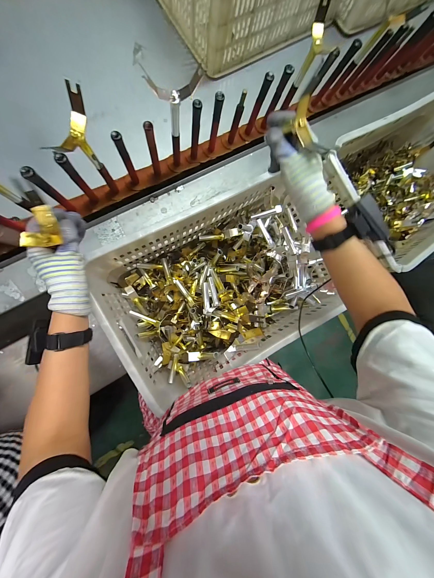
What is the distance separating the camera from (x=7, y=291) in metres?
0.449

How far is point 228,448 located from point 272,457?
52 mm

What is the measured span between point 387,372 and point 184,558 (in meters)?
0.261

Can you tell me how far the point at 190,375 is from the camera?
0.531 metres

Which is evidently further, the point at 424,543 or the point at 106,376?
the point at 106,376

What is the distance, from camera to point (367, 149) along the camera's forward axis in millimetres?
675

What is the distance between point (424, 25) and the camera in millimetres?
513

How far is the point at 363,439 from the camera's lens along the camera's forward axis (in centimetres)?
20.3

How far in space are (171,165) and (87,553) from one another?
0.609 m

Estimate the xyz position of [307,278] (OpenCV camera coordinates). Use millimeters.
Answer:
(230, -27, 523)

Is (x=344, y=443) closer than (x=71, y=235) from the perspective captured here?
Yes

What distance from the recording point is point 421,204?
0.667 metres

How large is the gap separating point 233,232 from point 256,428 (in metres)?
0.437

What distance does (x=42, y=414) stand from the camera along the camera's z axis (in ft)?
0.898

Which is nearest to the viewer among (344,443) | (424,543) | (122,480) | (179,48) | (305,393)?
(424,543)

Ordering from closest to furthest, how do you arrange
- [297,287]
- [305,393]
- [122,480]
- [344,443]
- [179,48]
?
[344,443] < [122,480] < [305,393] < [297,287] < [179,48]

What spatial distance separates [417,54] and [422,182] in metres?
0.365

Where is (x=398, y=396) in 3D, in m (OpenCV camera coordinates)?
(0.193, 0.115, 0.219)

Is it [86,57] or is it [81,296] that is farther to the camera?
[86,57]

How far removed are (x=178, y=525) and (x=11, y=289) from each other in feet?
1.775

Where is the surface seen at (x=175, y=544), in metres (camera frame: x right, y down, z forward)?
(-0.033, 0.207, 0.166)

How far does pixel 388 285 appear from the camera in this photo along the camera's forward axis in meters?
0.299

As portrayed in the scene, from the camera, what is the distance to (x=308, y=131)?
11.47 inches
